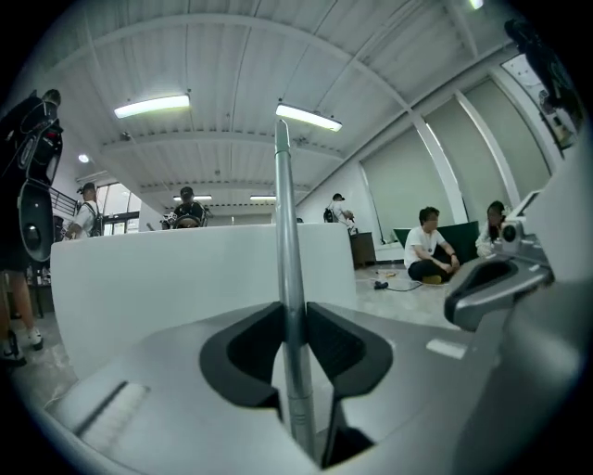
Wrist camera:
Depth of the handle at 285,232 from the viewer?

around 0.11 m

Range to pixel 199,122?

around 1.67 m

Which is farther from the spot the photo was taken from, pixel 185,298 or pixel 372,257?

pixel 372,257

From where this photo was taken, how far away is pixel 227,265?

around 0.19 m

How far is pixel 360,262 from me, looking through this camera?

around 2.81 m

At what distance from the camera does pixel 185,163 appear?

around 2.49 m

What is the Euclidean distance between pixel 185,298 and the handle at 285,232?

around 0.17 m

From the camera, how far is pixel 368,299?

around 1.18 m

